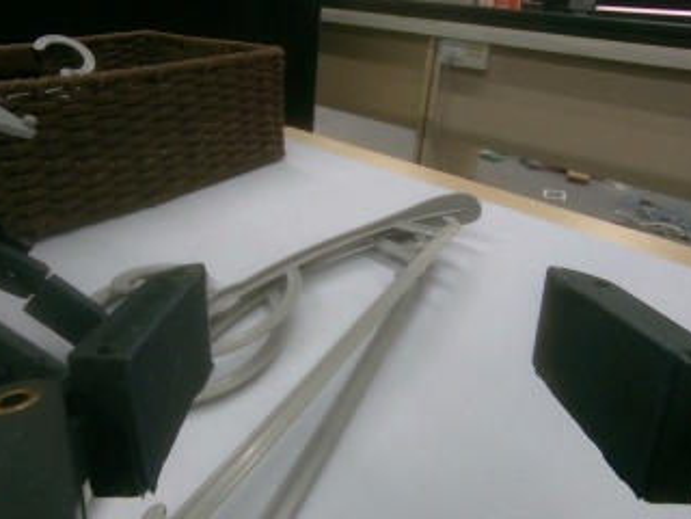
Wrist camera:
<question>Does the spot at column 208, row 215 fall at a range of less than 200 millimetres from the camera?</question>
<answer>no</answer>
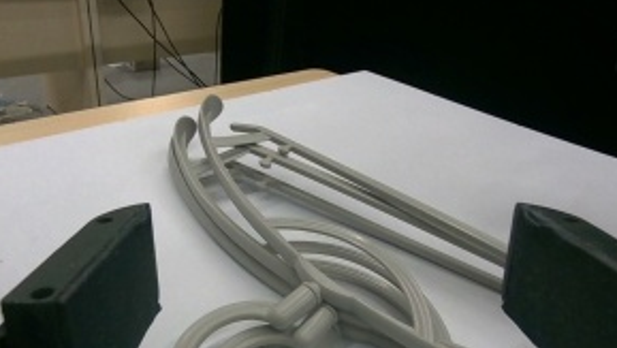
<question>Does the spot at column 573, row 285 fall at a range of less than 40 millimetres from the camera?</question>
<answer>no</answer>
